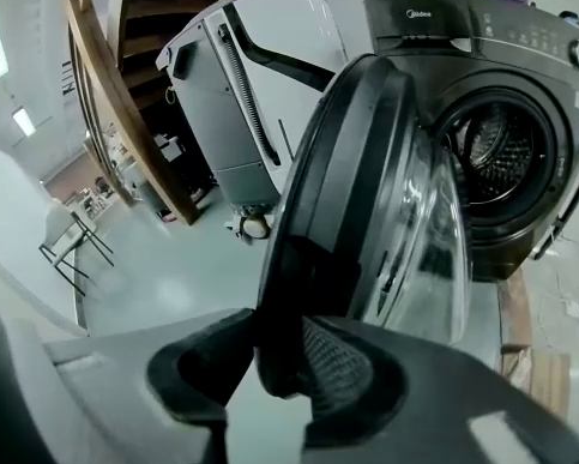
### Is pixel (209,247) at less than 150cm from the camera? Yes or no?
yes

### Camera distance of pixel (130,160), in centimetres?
109.0

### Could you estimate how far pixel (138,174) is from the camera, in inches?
45.5

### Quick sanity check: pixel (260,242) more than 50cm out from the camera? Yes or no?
yes

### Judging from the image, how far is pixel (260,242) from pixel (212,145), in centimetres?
57.5

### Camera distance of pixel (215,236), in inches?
46.2

